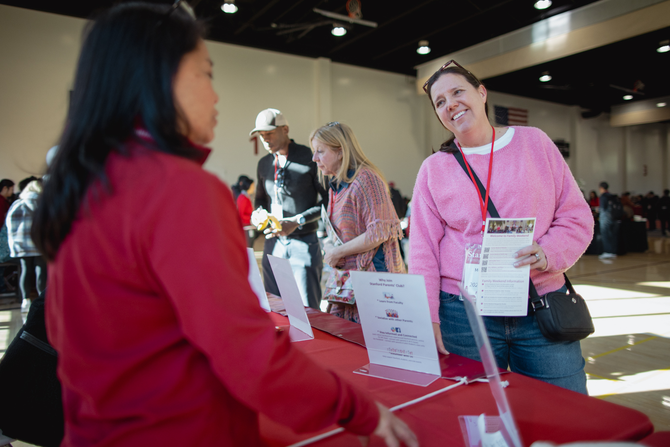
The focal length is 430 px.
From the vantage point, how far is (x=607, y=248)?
30.3 feet

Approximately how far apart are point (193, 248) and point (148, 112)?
0.20 m

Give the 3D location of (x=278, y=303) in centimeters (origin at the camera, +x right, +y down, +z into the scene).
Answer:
(-28, 40, 211)

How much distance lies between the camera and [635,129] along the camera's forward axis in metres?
18.4

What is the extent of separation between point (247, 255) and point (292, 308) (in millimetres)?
1060

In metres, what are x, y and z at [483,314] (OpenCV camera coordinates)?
(0.45, 0.27, 1.28)

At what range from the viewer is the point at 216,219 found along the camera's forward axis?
1.77 ft

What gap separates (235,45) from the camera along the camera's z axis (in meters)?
10.0

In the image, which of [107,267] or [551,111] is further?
[551,111]

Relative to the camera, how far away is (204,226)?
527 mm

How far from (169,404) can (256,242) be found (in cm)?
1109

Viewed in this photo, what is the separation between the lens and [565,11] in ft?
29.2

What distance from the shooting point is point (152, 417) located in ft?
1.83

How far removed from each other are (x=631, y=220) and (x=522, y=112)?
5.88 meters

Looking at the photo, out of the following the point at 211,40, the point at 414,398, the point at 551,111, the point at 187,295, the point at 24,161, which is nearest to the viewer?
the point at 187,295

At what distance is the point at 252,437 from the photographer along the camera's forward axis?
657mm

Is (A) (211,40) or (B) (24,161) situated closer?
(B) (24,161)

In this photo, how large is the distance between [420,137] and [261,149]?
17.0ft

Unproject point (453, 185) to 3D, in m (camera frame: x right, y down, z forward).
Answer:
(0.39, -0.13, 1.41)

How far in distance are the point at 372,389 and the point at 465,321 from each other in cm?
46

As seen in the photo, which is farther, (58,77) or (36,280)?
(58,77)

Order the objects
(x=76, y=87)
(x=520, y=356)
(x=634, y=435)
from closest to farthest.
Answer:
(x=76, y=87)
(x=634, y=435)
(x=520, y=356)

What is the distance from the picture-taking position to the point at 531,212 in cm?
130
